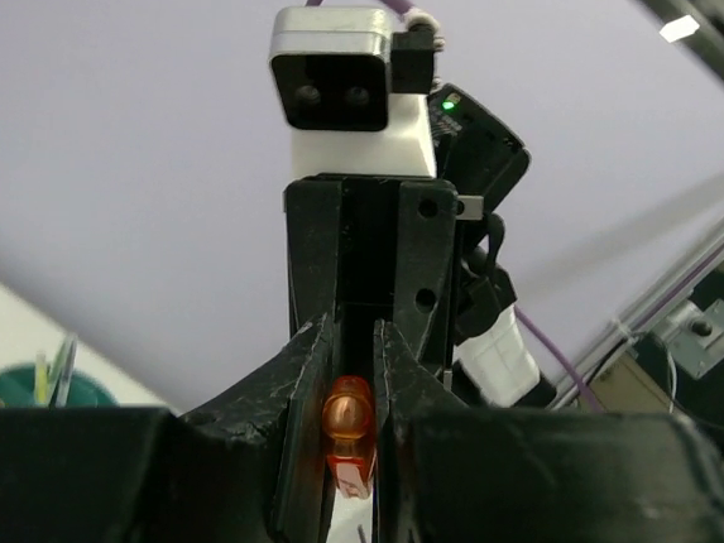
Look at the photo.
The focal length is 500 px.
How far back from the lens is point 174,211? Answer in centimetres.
75.3
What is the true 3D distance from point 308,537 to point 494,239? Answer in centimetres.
23.5
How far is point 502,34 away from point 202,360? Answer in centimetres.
65.4
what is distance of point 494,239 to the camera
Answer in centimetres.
29.9
